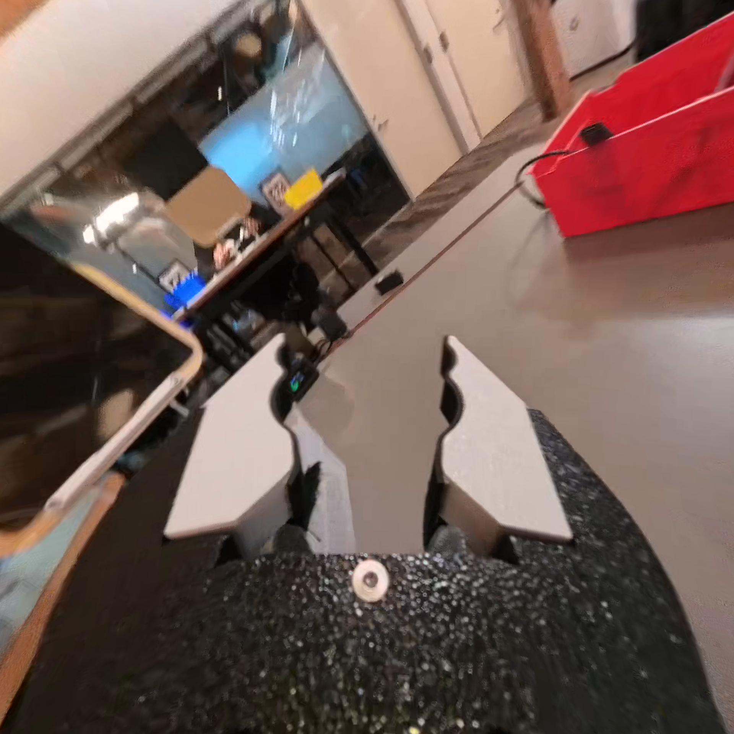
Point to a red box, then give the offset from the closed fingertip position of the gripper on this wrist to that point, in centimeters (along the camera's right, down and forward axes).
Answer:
(635, 159), offset (26.2, -18.8, 14.9)

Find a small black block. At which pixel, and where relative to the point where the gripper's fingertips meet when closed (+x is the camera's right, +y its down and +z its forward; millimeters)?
(388, 283), offset (44, -158, 483)

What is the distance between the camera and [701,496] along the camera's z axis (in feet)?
0.573

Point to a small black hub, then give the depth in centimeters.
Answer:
(299, 379), 53.9 centimeters

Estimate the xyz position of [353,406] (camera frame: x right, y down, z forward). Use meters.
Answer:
(-0.020, 0.057, 0.436)

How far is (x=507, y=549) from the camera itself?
60mm

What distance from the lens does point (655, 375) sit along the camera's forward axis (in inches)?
9.11

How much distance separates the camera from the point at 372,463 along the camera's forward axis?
340 mm

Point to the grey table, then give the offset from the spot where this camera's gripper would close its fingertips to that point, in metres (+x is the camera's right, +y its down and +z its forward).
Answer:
(516,357), offset (0.156, 0.006, 0.170)

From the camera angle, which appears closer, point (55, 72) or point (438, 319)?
point (438, 319)

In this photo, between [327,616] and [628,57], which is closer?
[327,616]

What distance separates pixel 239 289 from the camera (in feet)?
5.509

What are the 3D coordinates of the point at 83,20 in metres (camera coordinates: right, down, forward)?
(-2.336, -2.856, 2.538)

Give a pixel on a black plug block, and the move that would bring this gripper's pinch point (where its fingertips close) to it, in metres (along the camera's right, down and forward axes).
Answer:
[332,323], offset (-0.071, -0.071, 0.467)

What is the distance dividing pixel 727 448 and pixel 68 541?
0.859 m

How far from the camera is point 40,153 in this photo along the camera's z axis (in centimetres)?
271.4

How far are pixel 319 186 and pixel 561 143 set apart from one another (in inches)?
68.29

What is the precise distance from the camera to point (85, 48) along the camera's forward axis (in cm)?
259.5

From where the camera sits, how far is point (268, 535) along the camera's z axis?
6.9 cm

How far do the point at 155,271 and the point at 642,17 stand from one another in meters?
4.101

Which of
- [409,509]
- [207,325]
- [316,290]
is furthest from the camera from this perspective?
[316,290]

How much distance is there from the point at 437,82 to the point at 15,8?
12.439 ft
